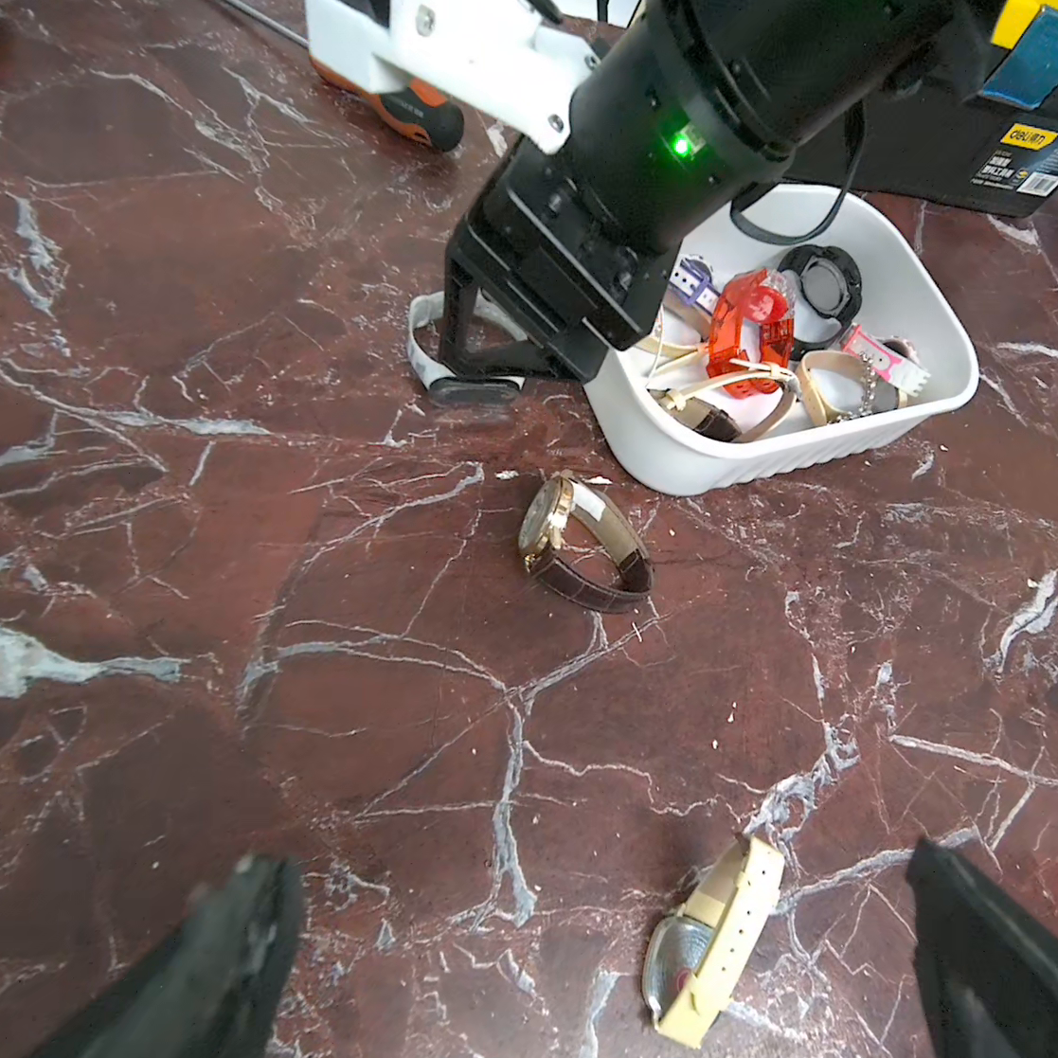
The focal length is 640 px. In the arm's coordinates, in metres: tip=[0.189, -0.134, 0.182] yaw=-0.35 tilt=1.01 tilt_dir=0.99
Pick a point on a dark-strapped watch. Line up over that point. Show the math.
Dark-strapped watch: at (569, 497)
Spot straight below the gripper: (439, 880)
Gap right in the picture: about 0.035 m
Gap up in the picture: about 0.143 m
Picture right, in the arm's axes = (cos(yaw), sin(yaw)) = (cos(-0.35), sin(-0.35)) = (0.939, -0.343)
Picture up, in the arm's axes = (-sin(yaw), cos(yaw)) = (0.343, 0.939)
Move = gap right * picture right + gap up * picture up = 0.035 * (0.939, -0.343) + 0.143 * (0.343, 0.939) = (0.082, 0.122) m
Target = tip + move = (0.189, -0.134) + (0.082, 0.122) = (0.271, -0.012) m
Length of the move = sqrt(0.082^2 + 0.122^2) = 0.147 m
Lined up before moving (within 0.02 m)? 0.147 >= 0.02, so no
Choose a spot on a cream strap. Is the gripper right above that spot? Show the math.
Cream strap: at (733, 900)
Spot straight below the gripper: (439, 880)
Gap right in the picture: about 0.100 m
Gap up in the picture: about -0.005 m
Picture right, in the arm's axes = (cos(yaw), sin(yaw)) = (cos(-0.35), sin(-0.35)) = (0.939, -0.343)
Picture up, in the arm's axes = (-sin(yaw), cos(yaw)) = (0.343, 0.939)
Move = gap right * picture right + gap up * picture up = 0.100 * (0.939, -0.343) + (-0.005) * (0.343, 0.939) = (0.092, -0.039) m
Target = tip + move = (0.189, -0.134) + (0.092, -0.039) = (0.281, -0.173) m
Length of the move = sqrt(0.092^2 + (-0.039)^2) = 0.100 m
Lined up (within 0.02 m)? 0.100 >= 0.02, so no
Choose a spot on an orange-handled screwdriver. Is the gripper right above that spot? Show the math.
Orange-handled screwdriver: at (418, 110)
Spot straight below the gripper: (439, 880)
Gap right in the picture: about -0.062 m
Gap up in the picture: about 0.383 m
Picture right, in the arm's axes = (cos(yaw), sin(yaw)) = (cos(-0.35), sin(-0.35)) = (0.939, -0.343)
Picture up, in the arm's axes = (-sin(yaw), cos(yaw)) = (0.343, 0.939)
Move = gap right * picture right + gap up * picture up = -0.062 * (0.939, -0.343) + 0.383 * (0.343, 0.939) = (0.073, 0.381) m
Target = tip + move = (0.189, -0.134) + (0.073, 0.381) = (0.262, 0.247) m
Length of the move = sqrt(0.073^2 + 0.381^2) = 0.388 m
Lined up (within 0.02 m)? 0.388 >= 0.02, so no
